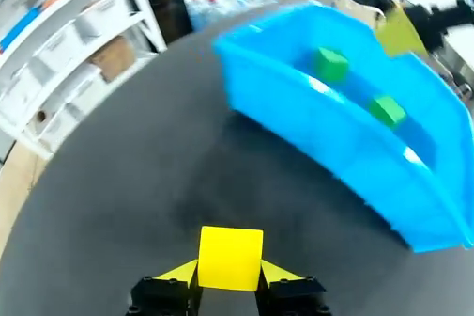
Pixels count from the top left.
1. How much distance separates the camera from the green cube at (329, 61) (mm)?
Roughly 148 mm
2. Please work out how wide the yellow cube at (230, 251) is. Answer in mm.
Roughly 34 mm
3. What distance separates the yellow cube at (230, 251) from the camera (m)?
Roughly 0.106 m
